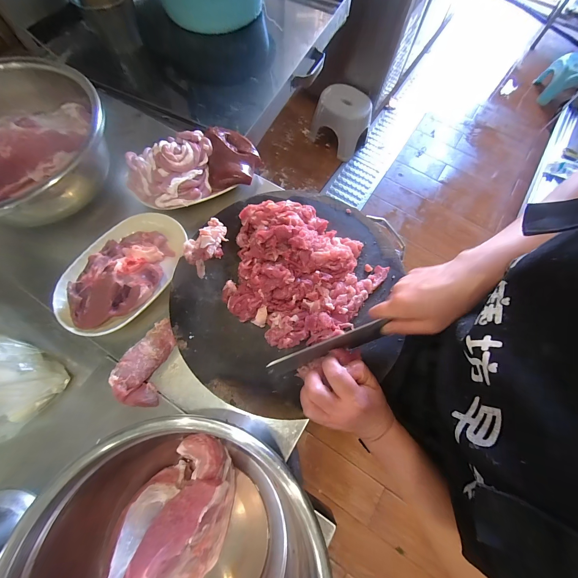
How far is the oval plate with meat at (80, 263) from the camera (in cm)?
41.0
